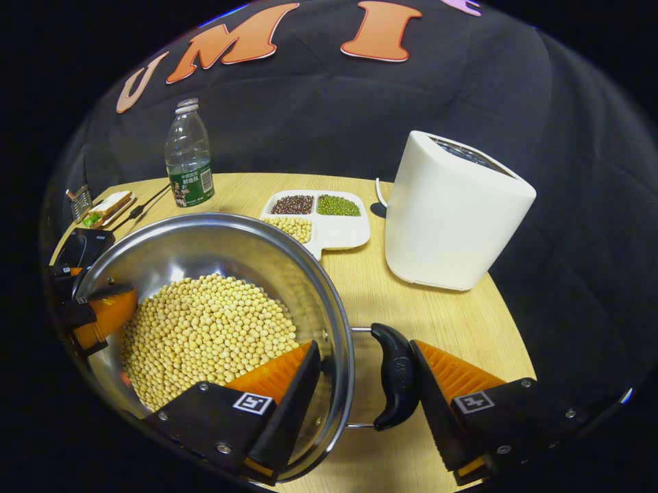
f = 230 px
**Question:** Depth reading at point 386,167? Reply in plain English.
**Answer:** Estimated at 518 mm.

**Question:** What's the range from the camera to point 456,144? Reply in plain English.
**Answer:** Around 254 mm.

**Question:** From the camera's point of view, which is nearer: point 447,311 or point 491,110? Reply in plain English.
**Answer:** It's point 447,311.

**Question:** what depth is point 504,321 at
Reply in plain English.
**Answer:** Roughly 183 mm from the viewpoint.

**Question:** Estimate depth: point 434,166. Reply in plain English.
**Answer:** 154 mm, roughly.

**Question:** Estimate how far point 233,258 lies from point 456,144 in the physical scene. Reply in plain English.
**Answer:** approx 342 mm

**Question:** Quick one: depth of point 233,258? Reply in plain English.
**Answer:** Depth: 204 mm.

